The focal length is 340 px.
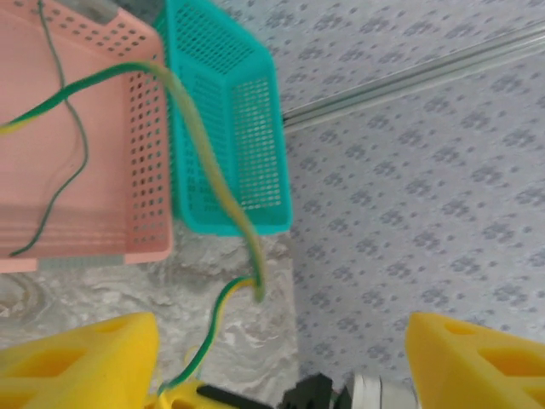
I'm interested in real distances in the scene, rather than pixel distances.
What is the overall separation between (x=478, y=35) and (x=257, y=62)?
1.423 feet

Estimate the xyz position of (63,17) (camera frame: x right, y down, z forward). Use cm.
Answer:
(-24.4, -21.5, 37.9)

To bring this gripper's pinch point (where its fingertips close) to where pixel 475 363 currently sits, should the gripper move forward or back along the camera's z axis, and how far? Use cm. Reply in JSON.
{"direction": "back", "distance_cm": 2.9}

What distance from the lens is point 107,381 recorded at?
67 mm

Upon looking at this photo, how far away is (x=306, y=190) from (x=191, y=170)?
0.391 metres

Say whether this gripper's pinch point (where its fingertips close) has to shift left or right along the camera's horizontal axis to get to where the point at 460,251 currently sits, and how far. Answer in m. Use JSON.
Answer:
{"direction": "right", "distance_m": 0.367}

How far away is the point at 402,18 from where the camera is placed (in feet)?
1.928

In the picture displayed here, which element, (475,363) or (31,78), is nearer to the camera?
(475,363)

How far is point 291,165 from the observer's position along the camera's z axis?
91.5cm

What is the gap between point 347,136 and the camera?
835mm

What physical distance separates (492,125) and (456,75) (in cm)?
13.5

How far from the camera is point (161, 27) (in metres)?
0.444

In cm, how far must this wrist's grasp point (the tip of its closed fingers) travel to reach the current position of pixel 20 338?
35.9

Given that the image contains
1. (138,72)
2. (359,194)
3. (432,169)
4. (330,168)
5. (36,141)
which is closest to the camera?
(36,141)

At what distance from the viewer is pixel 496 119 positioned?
2.176ft

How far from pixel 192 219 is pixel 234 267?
0.759 ft

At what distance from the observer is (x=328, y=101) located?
2.766ft

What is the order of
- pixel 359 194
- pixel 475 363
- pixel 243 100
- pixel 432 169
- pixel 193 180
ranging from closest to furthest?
pixel 475 363 < pixel 193 180 < pixel 243 100 < pixel 432 169 < pixel 359 194

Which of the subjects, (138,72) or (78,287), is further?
(138,72)

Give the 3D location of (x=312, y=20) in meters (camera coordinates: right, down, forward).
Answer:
(0.063, -0.322, 0.578)

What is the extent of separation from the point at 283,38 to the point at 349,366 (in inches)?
27.73

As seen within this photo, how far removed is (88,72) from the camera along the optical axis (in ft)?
1.407

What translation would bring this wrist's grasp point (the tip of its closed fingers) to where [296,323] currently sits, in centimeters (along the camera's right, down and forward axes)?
(4.9, 26.1, 74.3)

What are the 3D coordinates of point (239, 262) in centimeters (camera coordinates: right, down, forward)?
(-6.9, 10.9, 63.0)

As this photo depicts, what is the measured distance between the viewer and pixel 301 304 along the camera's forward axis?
0.837 metres

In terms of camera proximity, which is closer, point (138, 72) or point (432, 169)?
point (138, 72)

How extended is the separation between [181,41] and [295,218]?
499 millimetres
